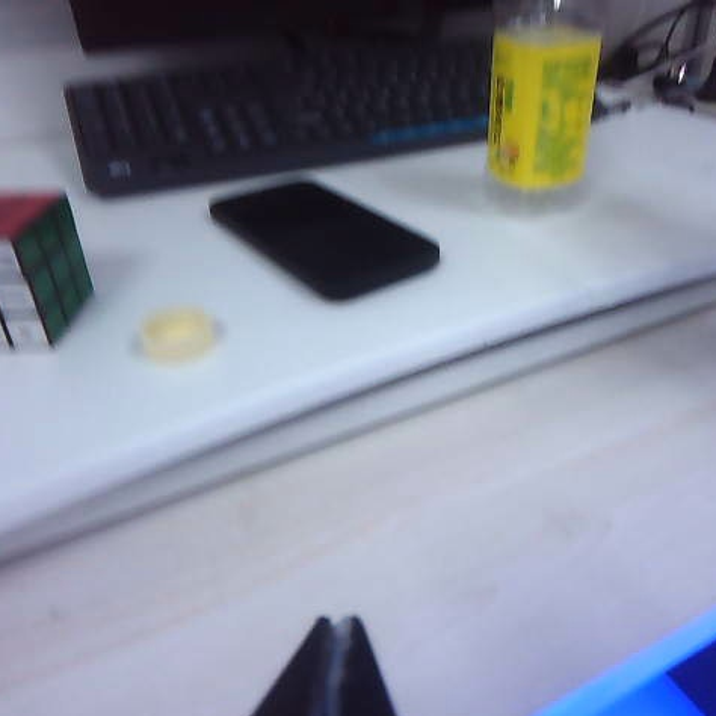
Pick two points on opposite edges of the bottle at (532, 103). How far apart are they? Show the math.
Actual span ≈ 6.1 cm
Edges: (491, 101), (591, 106)
Span in pixels = √((591 - 491)² + (106 - 101)²) = 100 px
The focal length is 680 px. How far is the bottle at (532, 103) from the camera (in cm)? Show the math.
Distance from the camera = focal length × actual span / span in pixels = 680 × 6.1 / 100 = 41.5 cm
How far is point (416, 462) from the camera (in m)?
0.348
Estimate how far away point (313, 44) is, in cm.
63.3
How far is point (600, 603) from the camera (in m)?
0.280
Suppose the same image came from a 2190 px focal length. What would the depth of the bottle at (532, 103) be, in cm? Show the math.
Distance from the camera = focal length × actual span / span in pixels = 2190 × 6.1 / 100 = 133.6 cm
